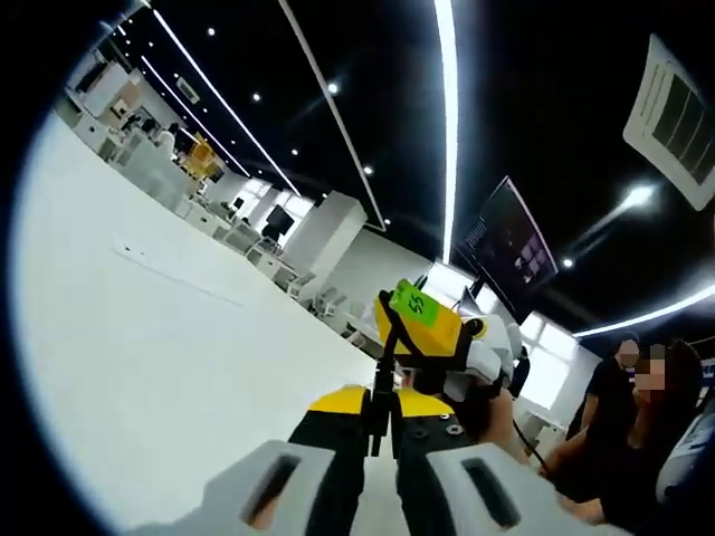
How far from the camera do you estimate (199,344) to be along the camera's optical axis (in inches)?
7.58

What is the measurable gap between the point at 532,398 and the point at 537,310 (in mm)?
1733

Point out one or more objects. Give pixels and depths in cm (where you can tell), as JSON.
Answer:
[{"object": "hanging monitor", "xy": [508, 240], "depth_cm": 79.4}, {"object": "long light strip", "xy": [447, 112], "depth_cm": 152.5}, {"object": "ceiling vent", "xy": [674, 106]}, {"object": "cable", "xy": [385, 374]}, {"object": "green sticker", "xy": [415, 303], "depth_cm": 12.9}]

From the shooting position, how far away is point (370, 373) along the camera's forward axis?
1.861ft

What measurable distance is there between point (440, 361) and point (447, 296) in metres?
4.739

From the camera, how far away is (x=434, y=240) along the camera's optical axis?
4373 millimetres

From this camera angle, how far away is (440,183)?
2.955 meters

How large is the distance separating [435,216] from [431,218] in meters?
0.108

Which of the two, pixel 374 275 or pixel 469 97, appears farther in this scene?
pixel 374 275

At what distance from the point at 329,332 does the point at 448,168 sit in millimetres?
2124

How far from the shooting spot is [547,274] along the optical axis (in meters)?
0.895

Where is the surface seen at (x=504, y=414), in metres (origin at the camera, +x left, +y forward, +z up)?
(-0.120, 0.168, -0.131)

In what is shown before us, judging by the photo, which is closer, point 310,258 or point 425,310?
point 425,310

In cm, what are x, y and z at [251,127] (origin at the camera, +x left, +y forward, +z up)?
(276.5, 396.3, 327.5)

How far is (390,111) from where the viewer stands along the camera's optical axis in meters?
2.267

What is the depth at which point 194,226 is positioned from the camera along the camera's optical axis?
5.607 feet

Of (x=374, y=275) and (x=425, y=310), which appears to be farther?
(x=374, y=275)

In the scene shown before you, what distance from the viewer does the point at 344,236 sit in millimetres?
4460
